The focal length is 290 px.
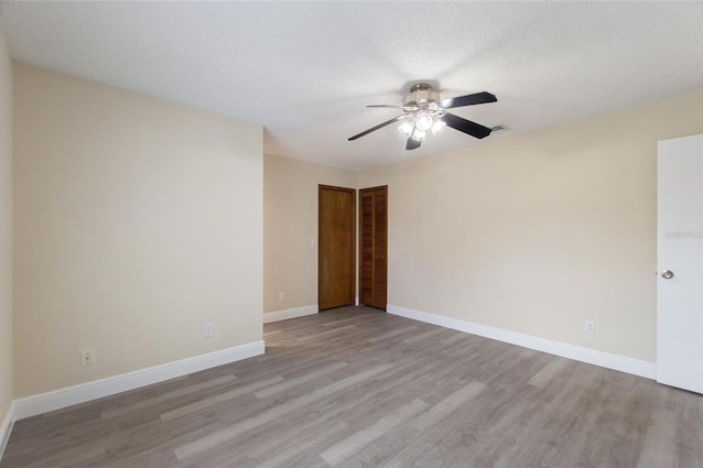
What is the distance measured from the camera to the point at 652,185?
266cm

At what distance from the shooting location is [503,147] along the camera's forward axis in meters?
3.62

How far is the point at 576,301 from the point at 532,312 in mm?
454

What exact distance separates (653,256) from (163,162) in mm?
4469

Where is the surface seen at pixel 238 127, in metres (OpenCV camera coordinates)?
(-1.17, -1.11, 3.07)

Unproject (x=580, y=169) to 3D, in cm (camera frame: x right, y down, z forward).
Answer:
(236, -67, 305)

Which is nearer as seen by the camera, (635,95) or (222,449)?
(222,449)

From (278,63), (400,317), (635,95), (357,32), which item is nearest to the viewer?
(357,32)

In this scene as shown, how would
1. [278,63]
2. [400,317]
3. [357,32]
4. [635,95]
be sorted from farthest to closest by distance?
[400,317] → [635,95] → [278,63] → [357,32]

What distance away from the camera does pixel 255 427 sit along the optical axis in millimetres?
1976

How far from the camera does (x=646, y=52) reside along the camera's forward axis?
6.25 ft

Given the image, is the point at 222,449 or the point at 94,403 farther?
the point at 94,403

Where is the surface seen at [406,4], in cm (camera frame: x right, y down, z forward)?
(28, -118, 152)

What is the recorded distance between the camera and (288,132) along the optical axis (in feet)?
11.3

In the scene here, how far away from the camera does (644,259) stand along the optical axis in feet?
8.87

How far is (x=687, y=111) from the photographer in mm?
2513

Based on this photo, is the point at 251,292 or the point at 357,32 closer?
the point at 357,32

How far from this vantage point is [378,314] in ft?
16.0

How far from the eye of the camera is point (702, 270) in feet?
7.82

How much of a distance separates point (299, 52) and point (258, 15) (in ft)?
1.16

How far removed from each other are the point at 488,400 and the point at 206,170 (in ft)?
10.5

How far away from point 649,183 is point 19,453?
5.06m

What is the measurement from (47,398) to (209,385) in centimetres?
106
